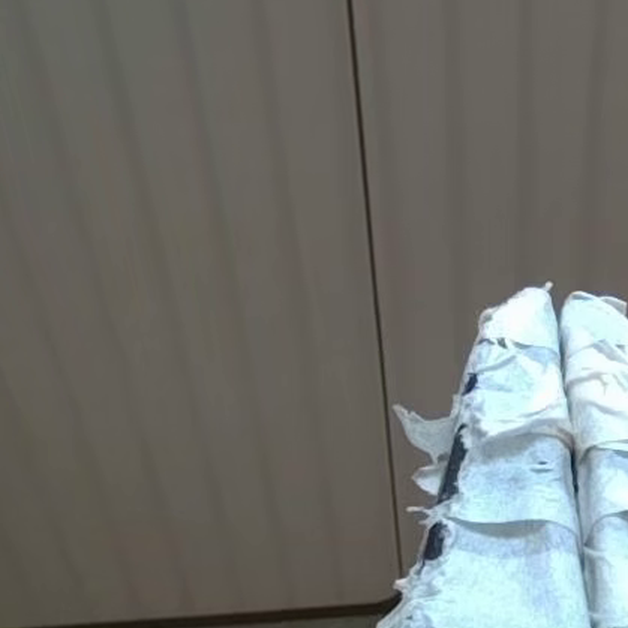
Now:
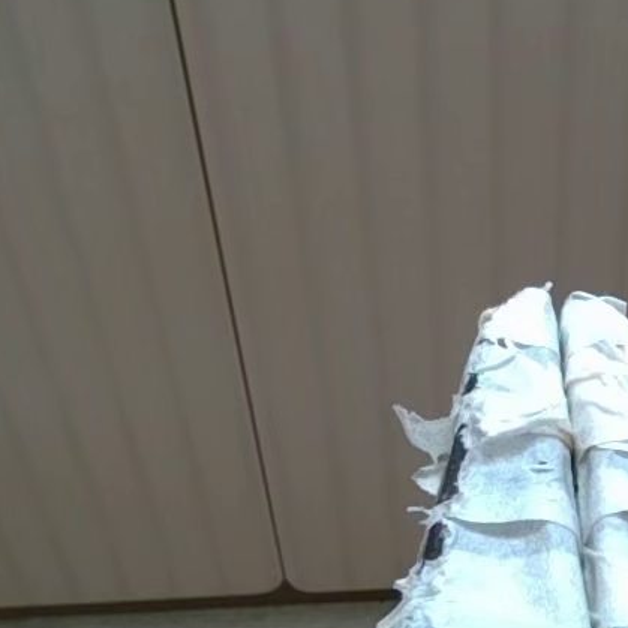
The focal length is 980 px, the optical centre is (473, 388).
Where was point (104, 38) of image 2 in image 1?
[278, 43]
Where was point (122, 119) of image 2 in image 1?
[288, 125]
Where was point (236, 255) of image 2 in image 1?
[388, 262]
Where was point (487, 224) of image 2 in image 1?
out of view
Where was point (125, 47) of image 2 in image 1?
[299, 52]
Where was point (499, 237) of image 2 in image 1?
out of view
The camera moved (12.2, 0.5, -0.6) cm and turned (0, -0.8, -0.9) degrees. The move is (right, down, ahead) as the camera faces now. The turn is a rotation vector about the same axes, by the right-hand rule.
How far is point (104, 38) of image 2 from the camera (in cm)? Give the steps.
Match in image 1: (278, 43)
Lens distortion: small
Without the rotation = (278, 43) rotated by (0, 0.8, 0.9) degrees = (298, 41)
Shift in x = 298 - 104 = 194 px
Pixels from centre = 298 - 473 = -175 px
Depth = (focal length * move right - pixels from centre * move ahead) / shift = (980 * 12.2 - (-175) * (-0.6)) / 194 = (11956 - 105) / 194 = 11851 / 194 = 61.1 cm
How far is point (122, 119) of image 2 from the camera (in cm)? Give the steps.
Match in image 1: (288, 125)
Lens distortion: small
Without the rotation = (288, 125) rotated by (0, 0.8, 0.9) degrees = (306, 123)
Shift in x = 306 - 122 = 184 px
Pixels from centre = 306 - 473 = -167 px
Depth = (focal length * move right - pixels from centre * move ahead) / shift = (980 * 12.2 - (-167) * (-0.6)) / 184 = (11956 - 100.2) / 184 = 11855.8 / 184 = 64.4 cm
